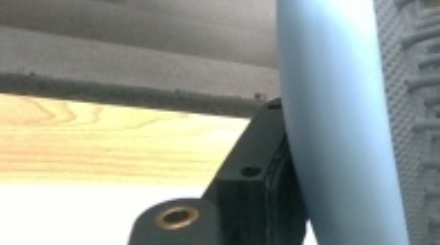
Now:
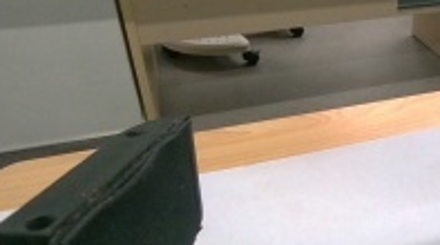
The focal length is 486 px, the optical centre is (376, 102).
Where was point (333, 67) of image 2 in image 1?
[211, 29]
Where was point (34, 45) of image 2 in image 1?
out of view
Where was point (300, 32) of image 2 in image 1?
out of view
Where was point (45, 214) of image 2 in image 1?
on the gripper
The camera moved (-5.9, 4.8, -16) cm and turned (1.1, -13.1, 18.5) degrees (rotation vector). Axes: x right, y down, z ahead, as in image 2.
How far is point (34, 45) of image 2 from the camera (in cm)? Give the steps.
Match in image 1: out of view, so can't triangulate
Depth by eye ~ 119.9 cm
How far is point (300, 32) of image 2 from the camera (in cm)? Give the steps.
Match in image 1: out of view, so can't triangulate
Depth by eye ~ 221.3 cm
